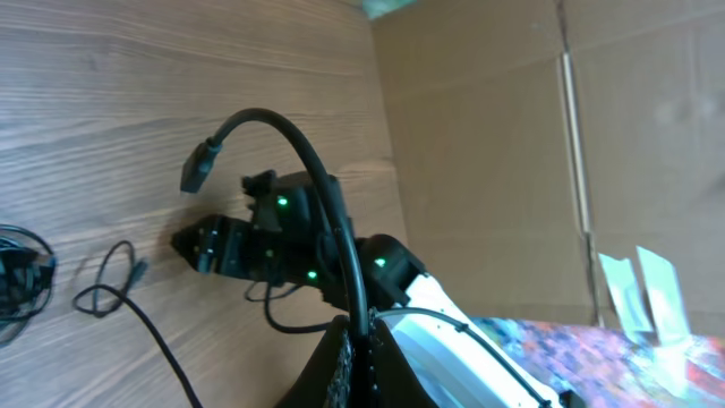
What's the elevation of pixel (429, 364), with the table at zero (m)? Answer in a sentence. Its height is 0.337 m.
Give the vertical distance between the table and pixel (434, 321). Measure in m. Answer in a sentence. It's 0.345 m up.
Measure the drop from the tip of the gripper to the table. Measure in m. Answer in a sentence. The drop is 0.434 m.
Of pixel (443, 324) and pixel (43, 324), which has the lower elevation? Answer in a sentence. Pixel (43, 324) is lower.
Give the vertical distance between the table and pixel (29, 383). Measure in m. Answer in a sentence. Its height is 0.000 m.
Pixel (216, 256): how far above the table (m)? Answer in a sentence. Its height is 0.120 m.
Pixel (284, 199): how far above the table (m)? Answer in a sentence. Its height is 0.219 m.
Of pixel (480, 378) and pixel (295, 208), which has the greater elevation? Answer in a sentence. Pixel (480, 378) is higher.
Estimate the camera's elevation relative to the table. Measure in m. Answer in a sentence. It's 0.491 m up.
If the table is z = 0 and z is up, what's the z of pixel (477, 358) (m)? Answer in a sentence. It's 0.376 m up.
